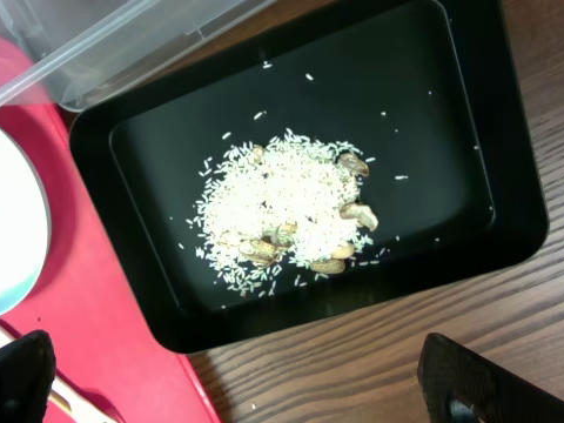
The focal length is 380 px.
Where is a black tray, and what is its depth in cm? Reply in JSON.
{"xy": [408, 59], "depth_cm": 25.0}
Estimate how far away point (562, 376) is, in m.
0.288
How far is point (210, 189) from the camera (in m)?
0.286
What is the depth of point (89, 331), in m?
0.329
